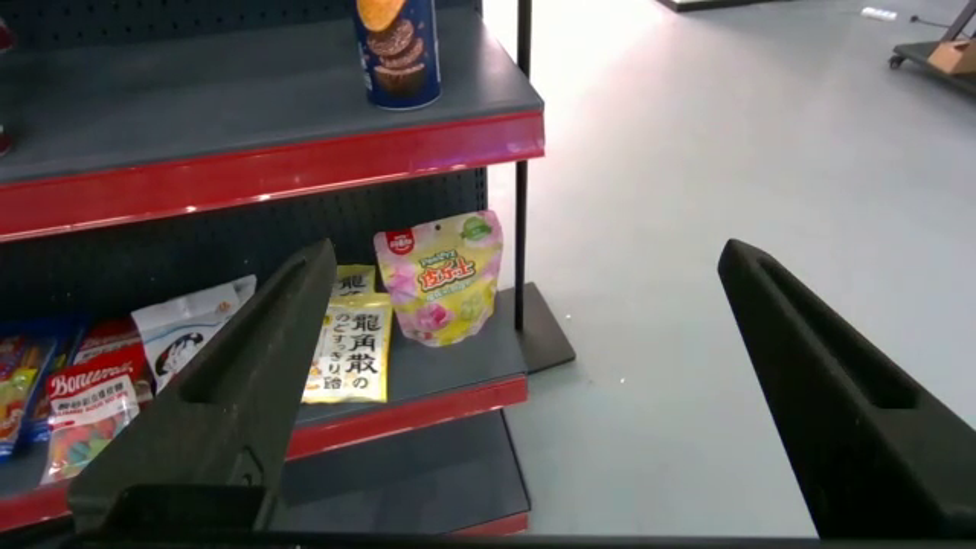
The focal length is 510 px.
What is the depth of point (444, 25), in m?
0.588
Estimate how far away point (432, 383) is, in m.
0.748
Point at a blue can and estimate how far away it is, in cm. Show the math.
Pixel: (400, 55)
Opposite edges: (362, 56), (436, 50)
Span in the image = sqrt((436 - 362)^2 + (56 - 50)^2) = 74 px
Physical span ≈ 6.1 cm
Distance = focal length * physical span / span in the image = 510 * 6.1 / 74 = 42.0 cm
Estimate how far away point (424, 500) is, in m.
1.035
